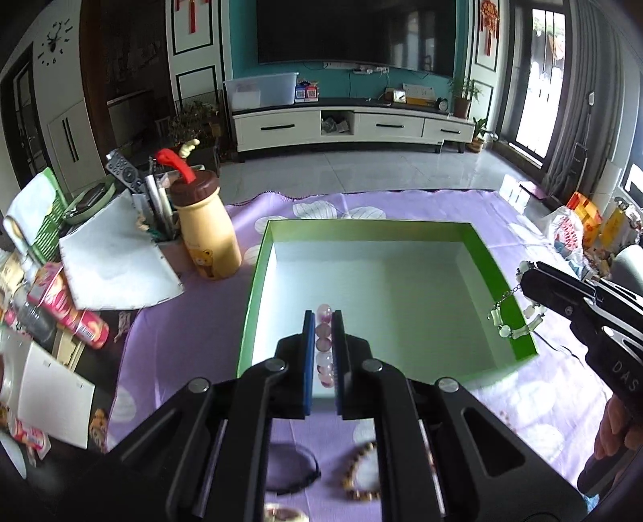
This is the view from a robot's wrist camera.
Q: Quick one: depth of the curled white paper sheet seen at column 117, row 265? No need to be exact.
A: 243 millimetres
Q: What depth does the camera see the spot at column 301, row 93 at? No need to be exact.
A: 1469 millimetres
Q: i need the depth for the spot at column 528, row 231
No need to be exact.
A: 409 millimetres
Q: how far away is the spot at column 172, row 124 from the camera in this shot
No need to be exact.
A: 1318 millimetres
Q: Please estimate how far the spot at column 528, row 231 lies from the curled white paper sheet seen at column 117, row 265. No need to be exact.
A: 755 millimetres
